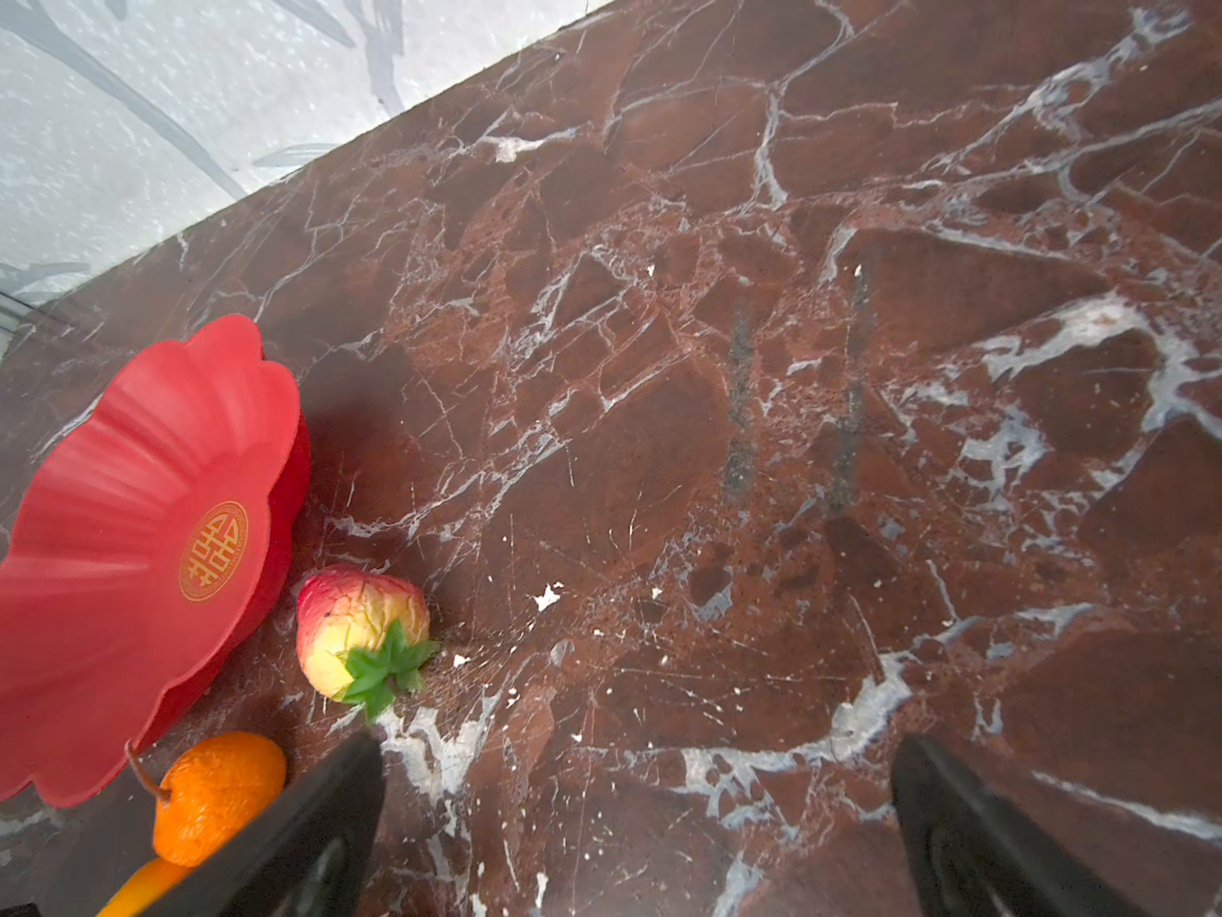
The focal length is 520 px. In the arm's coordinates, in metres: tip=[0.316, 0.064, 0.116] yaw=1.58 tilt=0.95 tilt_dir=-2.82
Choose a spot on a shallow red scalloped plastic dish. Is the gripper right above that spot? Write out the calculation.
Shallow red scalloped plastic dish: pixel (140, 575)
Where the gripper would land: (745, 731)
Error right in the image: about -0.391 m
Error up in the image: about 0.084 m
Image right, in the arm's axes = (cos(yaw), sin(yaw)) = (cos(1.58), sin(1.58)) = (-0.009, 1.000)
Image up, in the arm's axes = (-sin(yaw), cos(yaw)) = (-1.000, -0.009)
Move = error right * image right + error up * image up = -0.391 * (-0.009, 1.000) + 0.084 * (-1.000, -0.009) = (-0.080, -0.392) m
Goal = tip + move = (0.316, 0.064) + (-0.080, -0.392) = (0.236, -0.328) m
Length of the move = sqrt((-0.080)^2 + (-0.392)^2) = 0.400 m
Lined up (within 0.02 m)? 0.400 >= 0.02, so no
